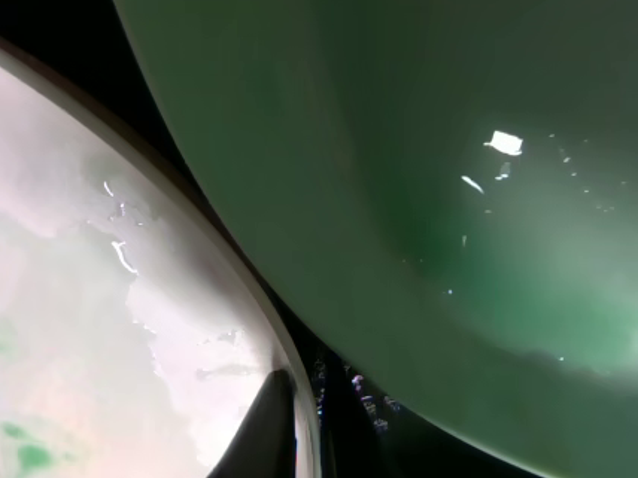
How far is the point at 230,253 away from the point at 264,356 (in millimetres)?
22

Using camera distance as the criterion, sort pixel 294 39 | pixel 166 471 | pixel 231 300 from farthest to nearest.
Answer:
pixel 166 471 > pixel 231 300 > pixel 294 39

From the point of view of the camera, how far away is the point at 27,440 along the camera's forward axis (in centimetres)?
11.0

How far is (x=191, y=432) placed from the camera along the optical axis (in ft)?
0.337

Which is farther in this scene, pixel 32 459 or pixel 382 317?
pixel 32 459

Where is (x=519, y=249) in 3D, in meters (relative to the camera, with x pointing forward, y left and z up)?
(0.072, -0.029, -0.001)

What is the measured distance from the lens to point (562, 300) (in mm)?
76

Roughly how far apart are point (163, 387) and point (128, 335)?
1.4 cm

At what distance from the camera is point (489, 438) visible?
84mm

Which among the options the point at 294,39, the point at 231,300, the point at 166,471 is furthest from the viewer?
the point at 166,471

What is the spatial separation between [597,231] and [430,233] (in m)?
0.023

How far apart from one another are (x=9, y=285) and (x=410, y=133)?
0.244 feet

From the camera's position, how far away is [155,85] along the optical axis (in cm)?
6.5

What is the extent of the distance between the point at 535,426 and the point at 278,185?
0.198ft

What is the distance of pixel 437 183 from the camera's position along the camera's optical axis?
68 mm

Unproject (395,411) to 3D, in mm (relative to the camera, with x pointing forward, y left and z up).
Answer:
(99, -15, -35)

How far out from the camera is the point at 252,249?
74 millimetres

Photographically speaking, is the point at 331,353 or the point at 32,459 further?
the point at 32,459

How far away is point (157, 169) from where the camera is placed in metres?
0.071

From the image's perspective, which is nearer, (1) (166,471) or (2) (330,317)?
(2) (330,317)

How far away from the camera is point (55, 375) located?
97 mm

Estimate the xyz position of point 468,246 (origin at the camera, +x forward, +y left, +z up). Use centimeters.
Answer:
(7.2, -2.2, -0.1)

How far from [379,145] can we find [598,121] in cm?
2.8
